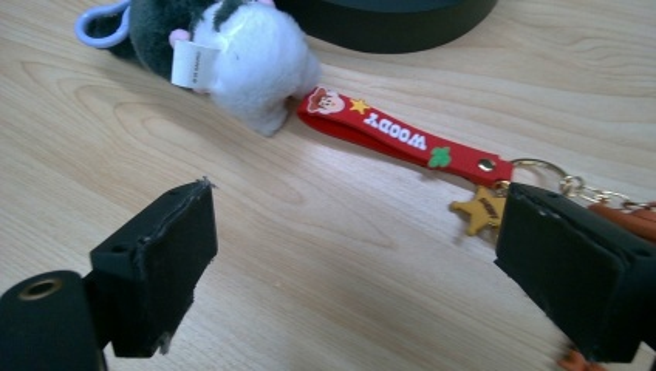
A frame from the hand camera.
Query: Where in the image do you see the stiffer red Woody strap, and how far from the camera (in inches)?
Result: [403, 141], 7 in
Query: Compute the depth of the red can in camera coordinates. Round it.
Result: No red can in view
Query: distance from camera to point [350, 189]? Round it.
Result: Roughly 7 in
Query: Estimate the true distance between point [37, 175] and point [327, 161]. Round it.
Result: Roughly 6 in
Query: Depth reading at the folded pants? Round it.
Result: Folded pants not visible
